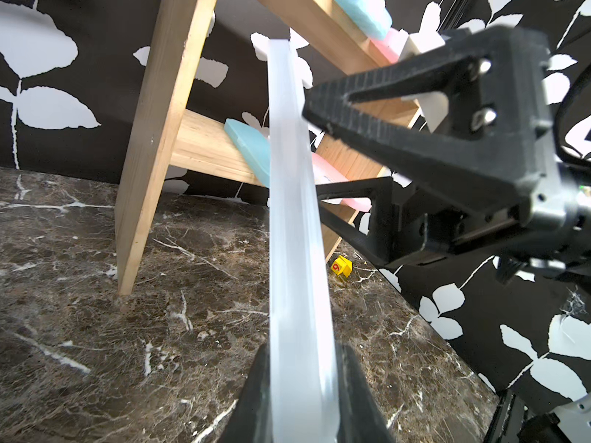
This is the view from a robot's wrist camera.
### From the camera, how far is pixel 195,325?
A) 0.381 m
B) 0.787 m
A) 0.381 m

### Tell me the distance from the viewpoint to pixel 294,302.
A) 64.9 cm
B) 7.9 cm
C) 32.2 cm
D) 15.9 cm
B) 7.9 cm

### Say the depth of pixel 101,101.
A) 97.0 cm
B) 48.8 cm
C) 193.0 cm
B) 48.8 cm

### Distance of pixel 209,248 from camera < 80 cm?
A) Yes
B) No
A) Yes

